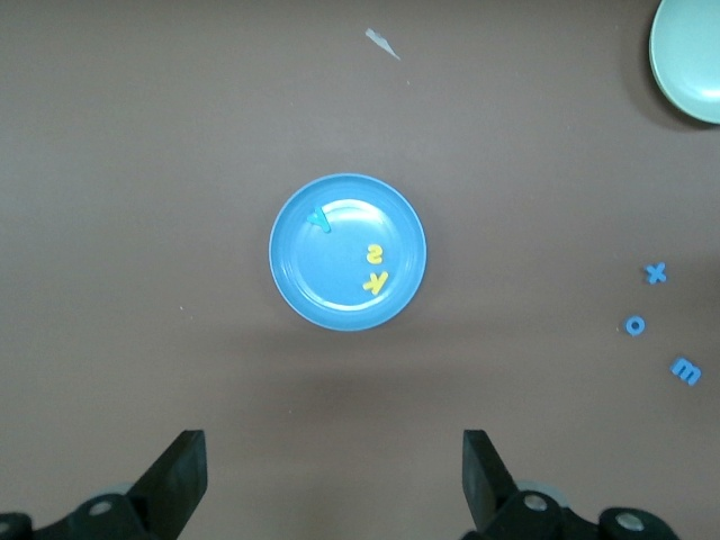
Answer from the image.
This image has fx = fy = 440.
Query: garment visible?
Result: no
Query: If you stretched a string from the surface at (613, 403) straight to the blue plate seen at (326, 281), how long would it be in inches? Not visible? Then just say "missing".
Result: 16.7 in or so.
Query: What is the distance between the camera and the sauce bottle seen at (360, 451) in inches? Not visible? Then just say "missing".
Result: missing
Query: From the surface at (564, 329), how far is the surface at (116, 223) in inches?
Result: Close to 23.9 in.
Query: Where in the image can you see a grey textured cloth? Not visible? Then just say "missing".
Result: missing
